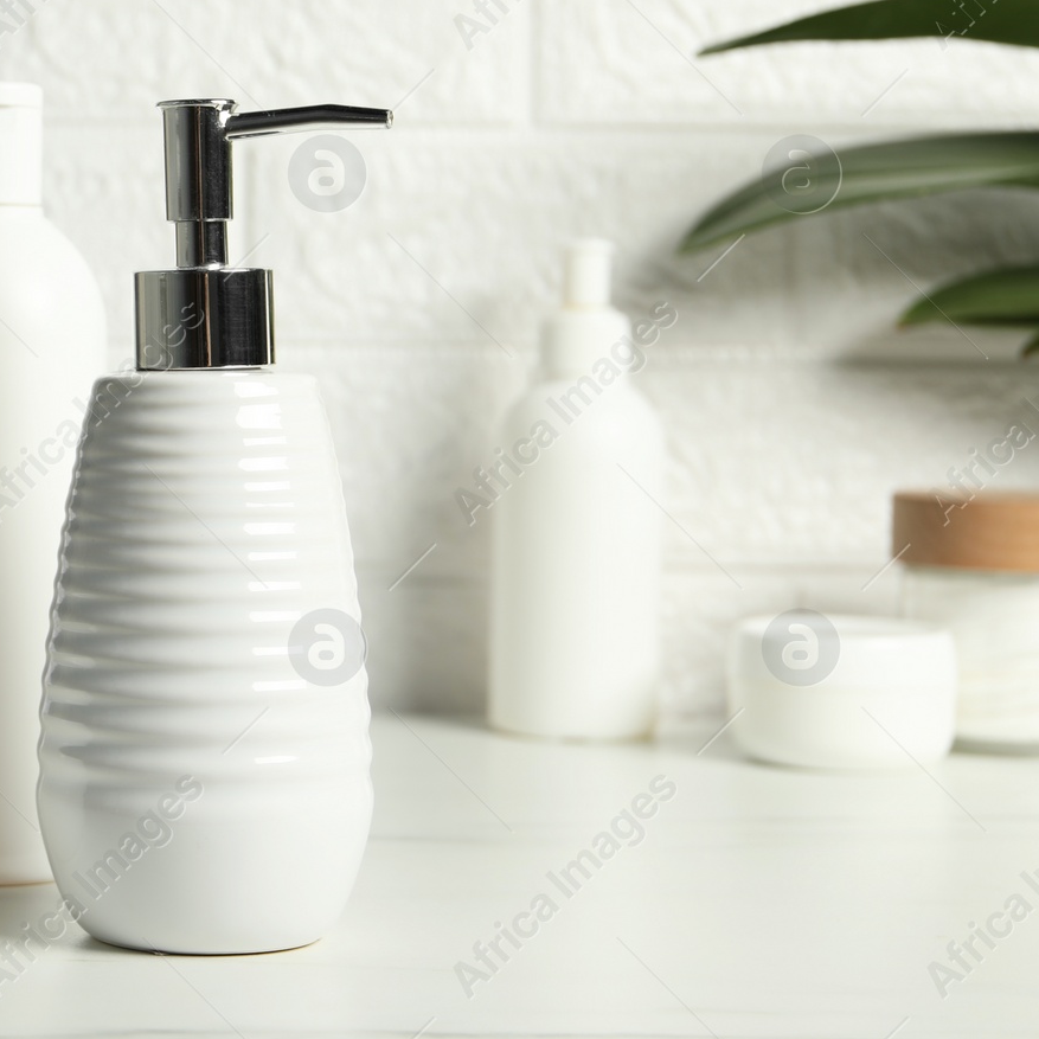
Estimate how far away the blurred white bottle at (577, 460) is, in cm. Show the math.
Endpoints: (577, 239), (574, 739)
Real span ≈ 15.4 cm
Span in pixels = √((577 - 574)² + (739 - 239)²) = 500 px
Focal length ≈ 4160 px
Distance from the camera = focal length × real span / span in pixels = 4160 × 15.4 / 500 = 128.1 cm
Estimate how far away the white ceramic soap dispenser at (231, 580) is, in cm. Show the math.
Endpoints: (226, 98), (204, 956)
Real span ≈ 20.5 cm
Span in pixels = √((226 - 204)² + (956 - 98)²) = 858 px
Distance from the camera = focal length × real span / span in pixels = 4160 × 20.5 / 858 = 99.4 cm
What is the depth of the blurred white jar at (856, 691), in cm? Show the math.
Endpoints: (728, 690), (956, 690)
Real span ≈ 6.7 cm
Span in pixels = 956 - 728 = 228 px
Distance from the camera = focal length × real span / span in pixels = 4160 × 6.7 / 228 = 122.2 cm
